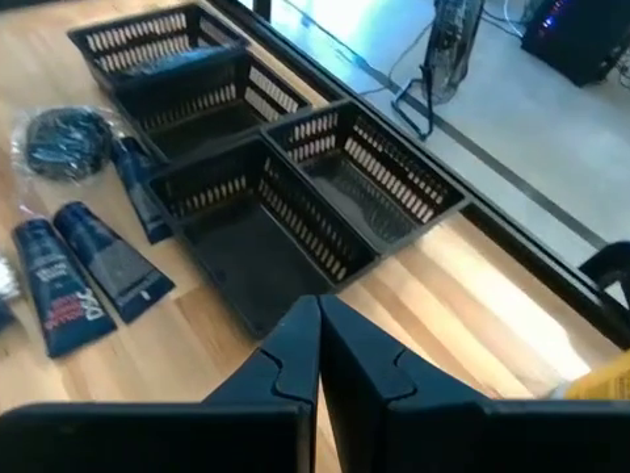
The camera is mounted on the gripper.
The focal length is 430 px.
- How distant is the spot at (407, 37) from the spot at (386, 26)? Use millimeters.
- 144 millimeters
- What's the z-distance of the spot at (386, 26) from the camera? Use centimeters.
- 248.6 centimeters
